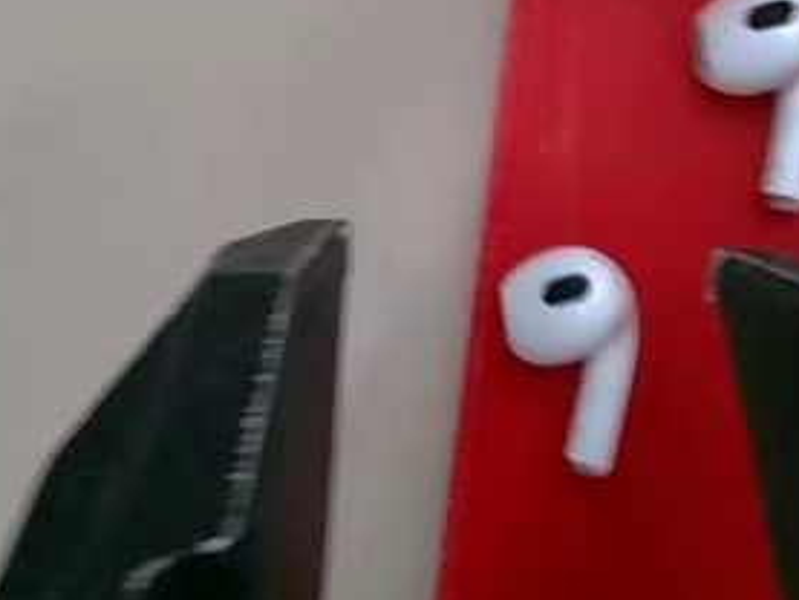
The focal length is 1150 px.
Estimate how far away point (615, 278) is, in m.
0.146
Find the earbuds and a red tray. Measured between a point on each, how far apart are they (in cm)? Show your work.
Earbuds: pixel (575, 333), depth: about 14.4 cm
Red tray: pixel (543, 30), depth: about 14.8 cm
Offset across the image: about 3.9 cm
Depth offset = 14.8 - 14.4 = 0.4 cm
Straight-line distance = sqrt(offset across the image^2 + depth offset^2) = sqrt(3.9^2 + 0.4^2) = 3.9 cm
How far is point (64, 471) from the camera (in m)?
0.067
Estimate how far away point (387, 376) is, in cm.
14.6
